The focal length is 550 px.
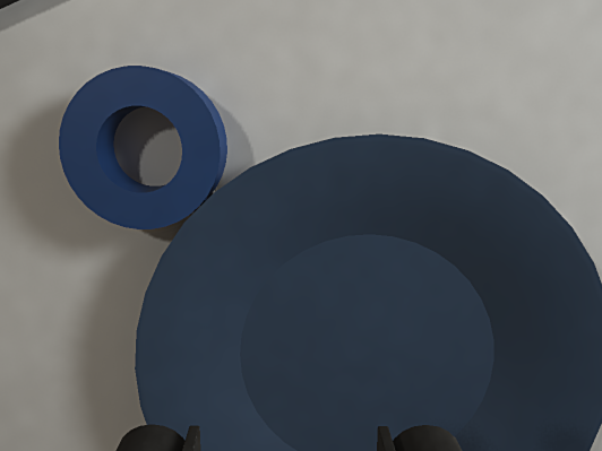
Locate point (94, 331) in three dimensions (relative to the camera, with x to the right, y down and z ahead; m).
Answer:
(-0.089, 0.046, 0.236)

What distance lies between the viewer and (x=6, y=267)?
0.755 ft

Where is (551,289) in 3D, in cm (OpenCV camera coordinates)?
(9.6, 2.5, 21.5)

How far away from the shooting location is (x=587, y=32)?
0.687ft

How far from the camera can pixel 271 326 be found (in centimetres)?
23.0

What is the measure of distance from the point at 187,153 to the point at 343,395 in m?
0.12

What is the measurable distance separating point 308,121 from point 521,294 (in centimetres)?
10.8

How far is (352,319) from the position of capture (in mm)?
229

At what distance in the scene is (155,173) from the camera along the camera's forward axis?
221mm

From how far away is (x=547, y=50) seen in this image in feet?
0.69

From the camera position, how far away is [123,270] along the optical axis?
0.23 metres

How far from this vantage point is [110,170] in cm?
20.9

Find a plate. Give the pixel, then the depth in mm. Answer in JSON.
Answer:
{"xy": [376, 322], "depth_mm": 229}

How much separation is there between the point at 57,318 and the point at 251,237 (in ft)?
0.31

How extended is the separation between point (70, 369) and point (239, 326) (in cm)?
7.9
